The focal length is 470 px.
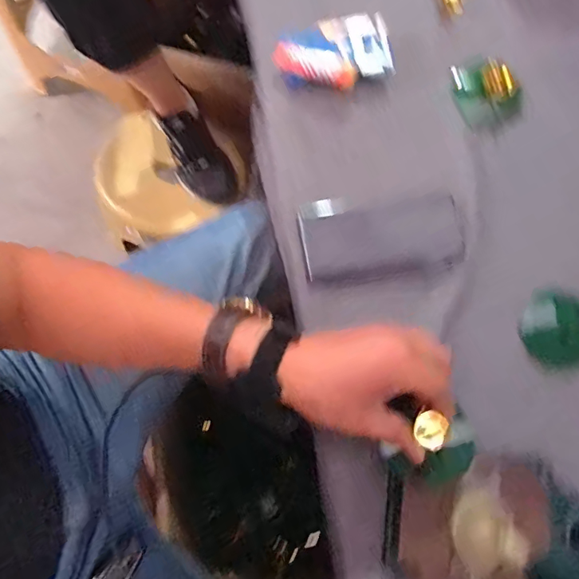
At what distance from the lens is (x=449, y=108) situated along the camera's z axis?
1.691ft

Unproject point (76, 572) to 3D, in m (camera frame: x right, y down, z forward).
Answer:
(-0.225, 0.299, 0.489)

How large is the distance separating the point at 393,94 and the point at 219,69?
0.442 m

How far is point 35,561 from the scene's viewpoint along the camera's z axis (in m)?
0.476

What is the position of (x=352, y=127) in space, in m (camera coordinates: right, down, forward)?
(0.070, -0.183, 0.527)

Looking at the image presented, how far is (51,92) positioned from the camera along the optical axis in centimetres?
116.5

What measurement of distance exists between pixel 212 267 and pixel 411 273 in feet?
0.810

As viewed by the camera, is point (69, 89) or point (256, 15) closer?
point (256, 15)

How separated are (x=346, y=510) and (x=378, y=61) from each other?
17.07 inches

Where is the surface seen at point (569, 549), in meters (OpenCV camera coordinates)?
(0.229, 0.212, 0.392)

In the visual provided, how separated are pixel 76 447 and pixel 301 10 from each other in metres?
0.574

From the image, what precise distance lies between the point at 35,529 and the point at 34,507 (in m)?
0.022

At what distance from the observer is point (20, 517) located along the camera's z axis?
0.484m

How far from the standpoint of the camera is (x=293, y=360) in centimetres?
34.4

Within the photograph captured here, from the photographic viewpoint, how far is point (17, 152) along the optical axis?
3.946 ft

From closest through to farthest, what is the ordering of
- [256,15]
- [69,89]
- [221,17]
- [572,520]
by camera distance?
[572,520], [256,15], [221,17], [69,89]

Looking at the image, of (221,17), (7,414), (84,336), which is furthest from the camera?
(221,17)

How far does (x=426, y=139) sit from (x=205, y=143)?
0.428 m

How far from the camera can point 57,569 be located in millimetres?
477

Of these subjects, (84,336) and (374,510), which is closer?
(84,336)

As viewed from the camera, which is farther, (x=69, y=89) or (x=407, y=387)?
(x=69, y=89)

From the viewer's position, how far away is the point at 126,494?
21.18 inches

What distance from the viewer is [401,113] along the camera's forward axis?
521mm
